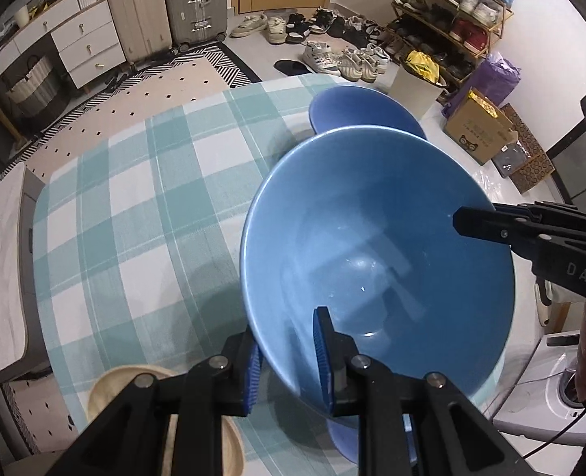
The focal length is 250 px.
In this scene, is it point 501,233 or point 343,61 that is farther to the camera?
point 343,61

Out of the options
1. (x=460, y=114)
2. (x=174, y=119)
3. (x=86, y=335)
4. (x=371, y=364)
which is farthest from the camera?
(x=460, y=114)

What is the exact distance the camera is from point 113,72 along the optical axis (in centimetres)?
93.9

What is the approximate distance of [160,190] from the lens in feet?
1.02

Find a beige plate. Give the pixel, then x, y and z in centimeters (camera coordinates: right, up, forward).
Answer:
[233,455], at (-6.6, -24.0, 19.2)

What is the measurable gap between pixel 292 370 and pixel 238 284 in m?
0.20

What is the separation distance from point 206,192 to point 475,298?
32.0 cm

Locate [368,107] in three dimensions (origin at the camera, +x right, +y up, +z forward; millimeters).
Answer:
(115, 200, 330)

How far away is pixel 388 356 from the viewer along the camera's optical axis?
14.9 cm

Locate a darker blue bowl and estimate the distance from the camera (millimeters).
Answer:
[357,110], 334 millimeters

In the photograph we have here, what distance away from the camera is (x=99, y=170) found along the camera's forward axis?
30.9 centimetres

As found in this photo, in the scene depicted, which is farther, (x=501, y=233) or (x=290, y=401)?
(x=290, y=401)

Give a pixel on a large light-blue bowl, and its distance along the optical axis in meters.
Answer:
(374, 264), 0.179 meters

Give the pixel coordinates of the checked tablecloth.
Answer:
[130,232]

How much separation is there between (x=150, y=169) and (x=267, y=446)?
41.0 cm

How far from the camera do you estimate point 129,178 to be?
12.25 inches

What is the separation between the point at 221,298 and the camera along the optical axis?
0.27 m

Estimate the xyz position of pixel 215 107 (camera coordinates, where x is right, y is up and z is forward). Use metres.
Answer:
(-0.132, 0.226, 0.372)

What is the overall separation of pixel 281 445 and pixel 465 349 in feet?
0.78

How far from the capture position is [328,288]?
0.17 metres

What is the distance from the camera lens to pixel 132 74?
1004 millimetres
